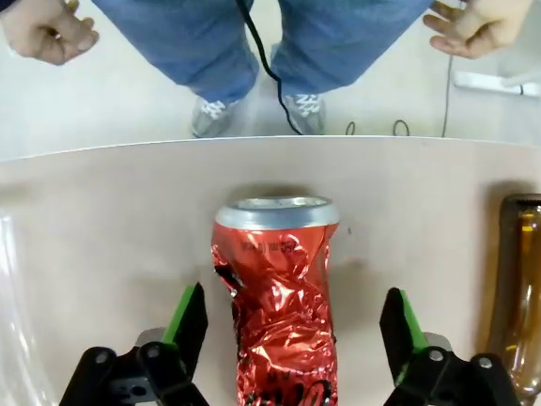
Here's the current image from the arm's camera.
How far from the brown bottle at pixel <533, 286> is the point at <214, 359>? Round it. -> I'd say 17 cm.
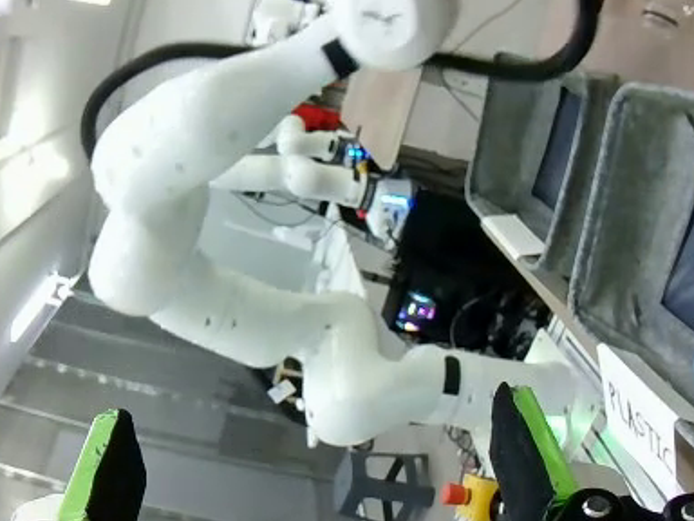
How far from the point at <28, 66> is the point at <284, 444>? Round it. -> I'd say 313 cm.
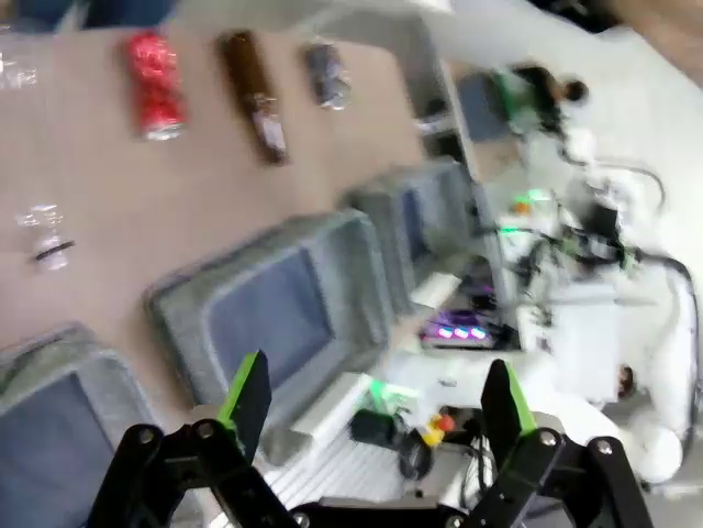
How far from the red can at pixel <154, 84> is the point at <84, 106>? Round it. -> I'd say 8 cm.
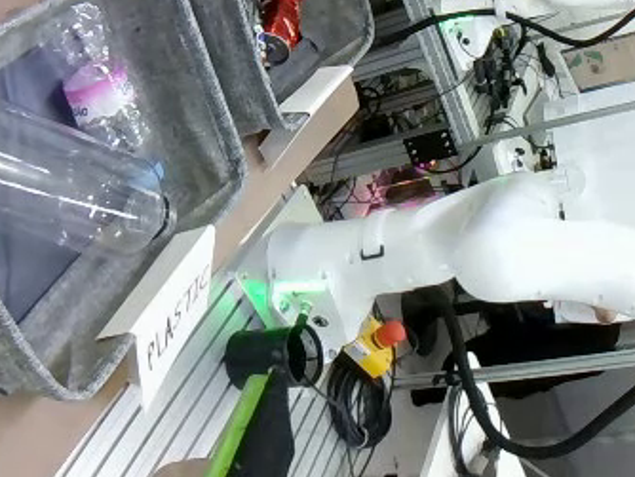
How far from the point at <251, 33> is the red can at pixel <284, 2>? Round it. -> I'd say 18 cm.
